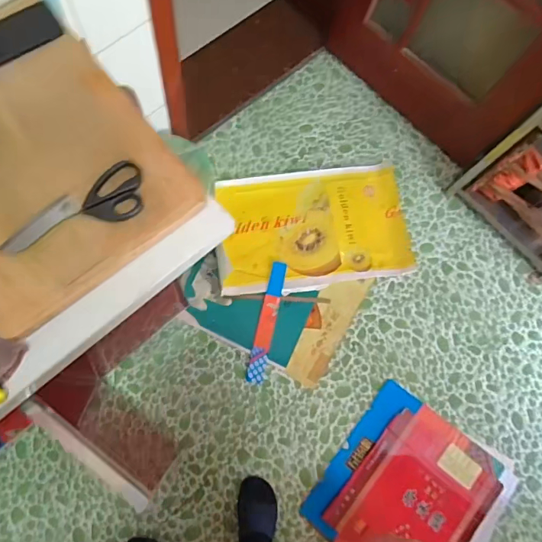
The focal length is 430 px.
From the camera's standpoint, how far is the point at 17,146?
593mm

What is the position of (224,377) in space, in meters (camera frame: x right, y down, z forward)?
(-0.148, 0.326, 1.323)

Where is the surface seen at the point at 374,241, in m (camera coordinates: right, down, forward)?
(0.332, -0.098, 1.471)

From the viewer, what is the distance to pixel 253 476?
1.257 m

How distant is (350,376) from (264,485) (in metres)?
0.409

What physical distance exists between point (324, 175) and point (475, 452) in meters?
0.939

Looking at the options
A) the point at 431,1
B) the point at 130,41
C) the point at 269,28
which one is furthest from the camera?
the point at 269,28

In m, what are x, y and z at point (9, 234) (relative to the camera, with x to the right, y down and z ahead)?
(-0.363, -0.050, 0.558)

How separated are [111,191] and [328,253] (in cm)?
95.6

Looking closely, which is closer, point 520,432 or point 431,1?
point 431,1

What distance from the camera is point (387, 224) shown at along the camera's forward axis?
1.479 metres

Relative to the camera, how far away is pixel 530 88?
1.153m

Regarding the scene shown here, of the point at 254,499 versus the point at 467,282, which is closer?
the point at 254,499

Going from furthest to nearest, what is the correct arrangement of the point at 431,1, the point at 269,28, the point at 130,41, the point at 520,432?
the point at 269,28
the point at 520,432
the point at 431,1
the point at 130,41

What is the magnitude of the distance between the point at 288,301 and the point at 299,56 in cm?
89.3

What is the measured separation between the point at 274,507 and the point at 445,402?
0.596 meters

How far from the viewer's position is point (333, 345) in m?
1.385

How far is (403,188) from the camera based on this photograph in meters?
1.544

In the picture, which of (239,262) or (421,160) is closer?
(239,262)

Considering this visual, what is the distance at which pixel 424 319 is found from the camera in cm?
144.8

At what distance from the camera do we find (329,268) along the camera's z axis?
1445mm

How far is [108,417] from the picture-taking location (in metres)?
1.221

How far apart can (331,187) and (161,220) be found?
0.956m
